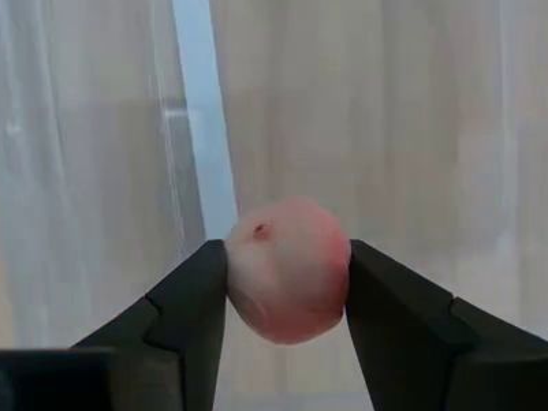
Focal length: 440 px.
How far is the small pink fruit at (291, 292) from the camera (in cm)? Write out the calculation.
Actual size ≈ 3.3 cm
Edges: (284, 200), (295, 343)
Apparent size = √((295 - 284)² + (343 - 200)²) = 143 px
Distance = focal length × actual size / apparent size = 440 × 3.3 / 143 = 10.2 cm
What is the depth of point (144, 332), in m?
0.06
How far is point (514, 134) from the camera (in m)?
0.17
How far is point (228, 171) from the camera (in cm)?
16.3
